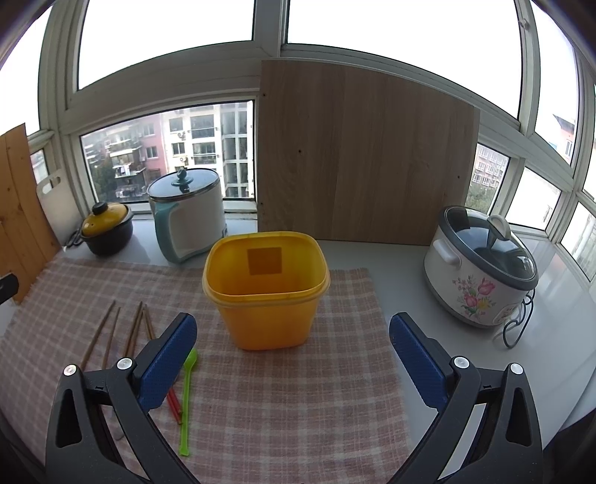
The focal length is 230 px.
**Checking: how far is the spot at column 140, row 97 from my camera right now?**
38.1 cm

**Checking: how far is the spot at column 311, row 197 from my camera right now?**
50.1 cm

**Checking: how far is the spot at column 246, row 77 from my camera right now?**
38.5 cm

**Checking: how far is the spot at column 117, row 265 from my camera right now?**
42.7 cm

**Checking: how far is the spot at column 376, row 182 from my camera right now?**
48.0 cm

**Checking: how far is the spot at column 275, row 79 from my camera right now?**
37.3 cm

